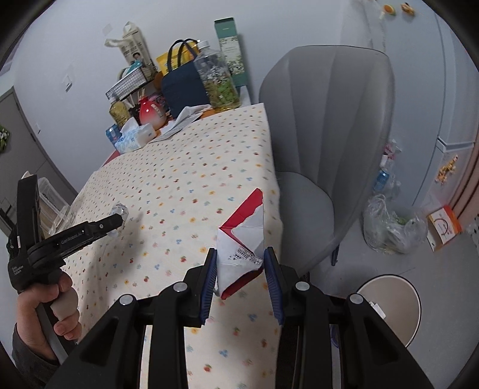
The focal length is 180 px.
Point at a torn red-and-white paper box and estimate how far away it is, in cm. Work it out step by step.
Position in the image: (240, 243)
Opposite edges: (216, 244), (263, 244)
Apparent span = 263 − 216 = 47 px
Actual span ≈ 3.3 cm
Distance from the camera = focal length × actual span / apparent span = 180 × 3.3 / 47 = 12.6 cm
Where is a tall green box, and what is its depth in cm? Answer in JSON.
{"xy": [235, 57], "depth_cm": 61.2}
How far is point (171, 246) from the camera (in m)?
0.210
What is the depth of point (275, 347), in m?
0.132
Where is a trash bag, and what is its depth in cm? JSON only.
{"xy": [393, 229], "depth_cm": 61.4}
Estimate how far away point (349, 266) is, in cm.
76.2
